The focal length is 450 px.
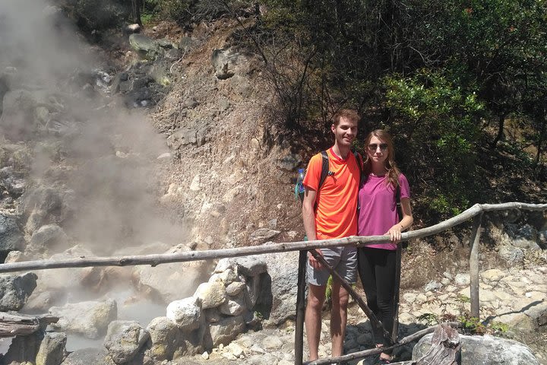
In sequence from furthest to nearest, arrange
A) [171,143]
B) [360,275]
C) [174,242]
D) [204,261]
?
[171,143] → [174,242] → [204,261] → [360,275]

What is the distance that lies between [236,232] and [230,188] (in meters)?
0.94

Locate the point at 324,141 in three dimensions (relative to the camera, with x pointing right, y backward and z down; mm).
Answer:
(764, -6727, -605)

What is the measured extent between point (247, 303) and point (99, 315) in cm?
146

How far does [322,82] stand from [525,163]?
3456 millimetres

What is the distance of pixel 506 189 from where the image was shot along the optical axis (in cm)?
666

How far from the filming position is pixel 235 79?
8.25m

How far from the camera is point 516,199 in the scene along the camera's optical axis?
6.48 metres

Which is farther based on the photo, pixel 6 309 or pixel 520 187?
pixel 520 187

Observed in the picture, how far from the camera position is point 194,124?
798cm

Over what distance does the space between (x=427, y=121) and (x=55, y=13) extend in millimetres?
9836

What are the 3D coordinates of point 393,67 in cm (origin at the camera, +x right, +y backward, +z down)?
(158, -593, -151)

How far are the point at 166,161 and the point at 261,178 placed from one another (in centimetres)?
194

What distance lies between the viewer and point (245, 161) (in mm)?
6938

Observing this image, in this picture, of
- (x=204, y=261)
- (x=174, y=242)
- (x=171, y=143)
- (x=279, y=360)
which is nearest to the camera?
(x=279, y=360)

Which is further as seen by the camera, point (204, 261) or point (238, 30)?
point (238, 30)

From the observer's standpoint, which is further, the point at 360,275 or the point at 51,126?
the point at 51,126

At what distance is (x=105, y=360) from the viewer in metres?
3.35

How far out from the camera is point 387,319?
10.2ft

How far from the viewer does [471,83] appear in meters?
5.42

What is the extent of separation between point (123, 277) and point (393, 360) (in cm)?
367

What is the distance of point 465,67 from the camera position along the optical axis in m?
5.48

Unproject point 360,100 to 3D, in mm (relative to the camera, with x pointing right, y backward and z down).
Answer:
(1169, -6070, -1098)
